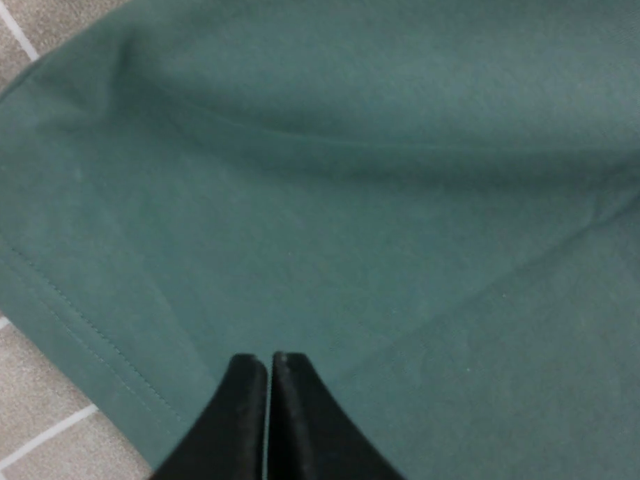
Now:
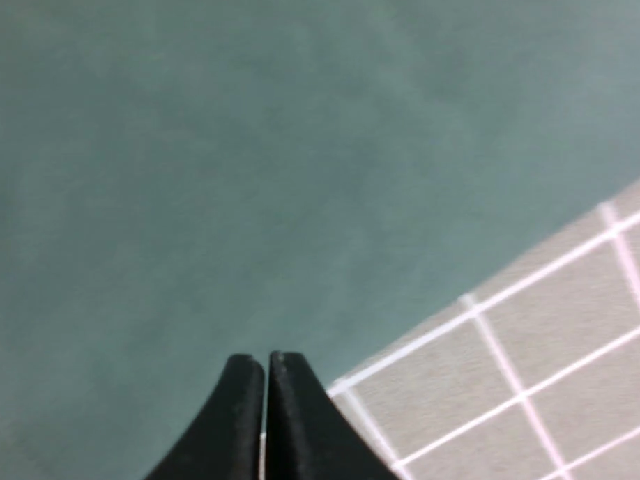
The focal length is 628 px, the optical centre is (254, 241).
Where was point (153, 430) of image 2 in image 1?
out of view
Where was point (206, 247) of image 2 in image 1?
out of view
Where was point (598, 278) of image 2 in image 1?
out of view
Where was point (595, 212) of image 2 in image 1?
out of view
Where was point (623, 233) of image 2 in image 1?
out of view
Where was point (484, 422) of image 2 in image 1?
out of view
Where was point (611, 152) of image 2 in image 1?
out of view
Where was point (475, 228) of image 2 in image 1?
out of view
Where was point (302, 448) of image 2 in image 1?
on the gripper
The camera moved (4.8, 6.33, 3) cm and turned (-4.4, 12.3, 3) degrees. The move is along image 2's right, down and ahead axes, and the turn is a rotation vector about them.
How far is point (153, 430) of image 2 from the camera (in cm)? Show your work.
Same point in image 1: out of view, so can't triangulate
Depth by eye ≈ 19.9 cm
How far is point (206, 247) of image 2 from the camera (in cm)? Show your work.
Same point in image 1: out of view, so can't triangulate
Depth by eye ≈ 17.9 cm
